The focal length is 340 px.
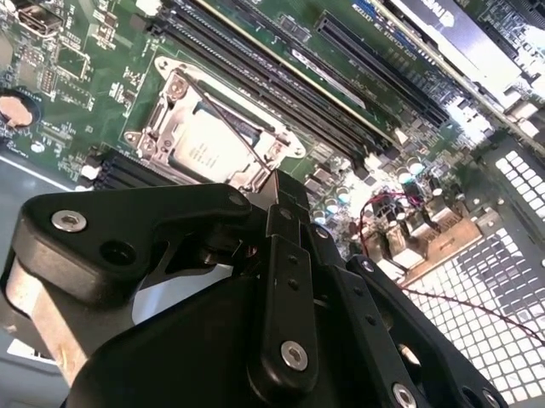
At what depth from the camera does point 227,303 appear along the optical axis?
3.05 inches

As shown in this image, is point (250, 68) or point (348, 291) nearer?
point (348, 291)

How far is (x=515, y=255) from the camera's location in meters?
0.18

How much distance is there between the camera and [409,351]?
0.09 m

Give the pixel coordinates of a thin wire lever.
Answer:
[233,129]

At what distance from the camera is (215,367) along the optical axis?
62 millimetres

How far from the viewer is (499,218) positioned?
20.2cm

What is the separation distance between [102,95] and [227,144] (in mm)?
81

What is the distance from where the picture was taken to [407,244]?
231 millimetres

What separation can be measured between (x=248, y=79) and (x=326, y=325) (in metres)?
0.15

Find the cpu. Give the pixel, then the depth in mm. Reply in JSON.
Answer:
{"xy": [205, 148], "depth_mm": 211}

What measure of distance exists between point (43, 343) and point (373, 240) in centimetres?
22.0

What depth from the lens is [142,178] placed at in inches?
9.30

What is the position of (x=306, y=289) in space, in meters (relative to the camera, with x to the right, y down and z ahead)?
(0.009, 0.021, 0.083)

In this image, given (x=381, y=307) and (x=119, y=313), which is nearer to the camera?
(x=119, y=313)

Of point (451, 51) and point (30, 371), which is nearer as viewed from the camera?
point (451, 51)

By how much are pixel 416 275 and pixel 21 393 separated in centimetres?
23.6

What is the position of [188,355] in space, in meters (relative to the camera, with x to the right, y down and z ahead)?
(-0.015, 0.028, 0.061)

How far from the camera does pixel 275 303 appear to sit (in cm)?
7.3
